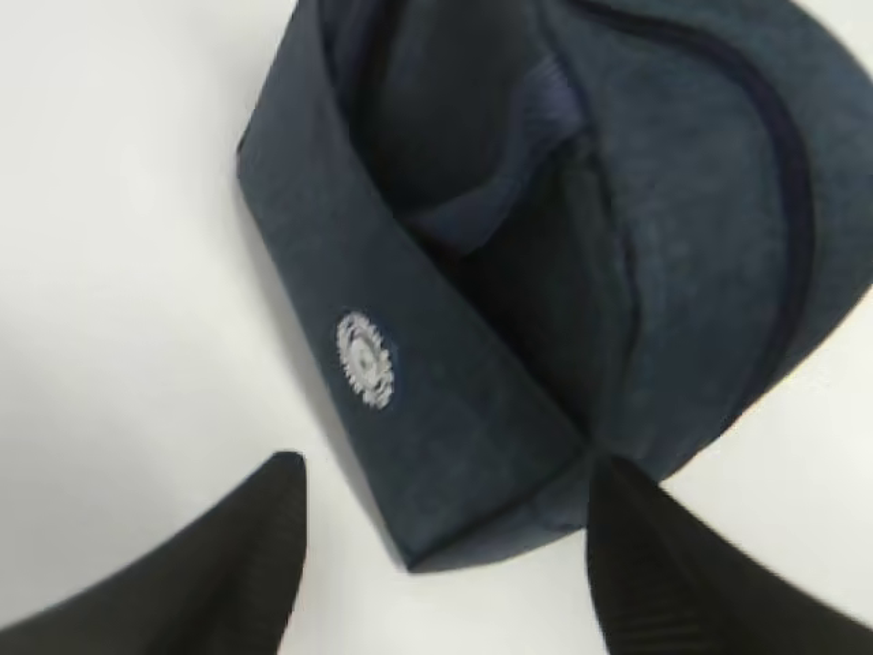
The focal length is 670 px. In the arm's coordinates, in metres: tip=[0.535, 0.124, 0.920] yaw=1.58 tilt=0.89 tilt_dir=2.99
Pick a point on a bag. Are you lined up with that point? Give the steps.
Bag: pixel (547, 246)
Spot straight below the gripper: (360, 595)
Offset right in the image ≈ 0.023 m
Offset up in the image ≈ 0.059 m
Image right, in the arm's axes = (cos(yaw), sin(yaw)) = (cos(1.58), sin(1.58)) = (-0.009, 1.000)
Image up, in the arm's axes = (-sin(yaw), cos(yaw)) = (-1.000, -0.009)
Move = offset right · image right + offset up · image up = 0.023 · (-0.009, 1.000) + 0.059 · (-1.000, -0.009) = (-0.059, 0.022) m
New position = tip + move = (0.535, 0.124) + (-0.059, 0.022) = (0.476, 0.146) m
Length of the move = √((-0.059)² + 0.022²) = 0.063 m
Lined up (within 0.02 m)? 0.063 ≥ 0.02, so no
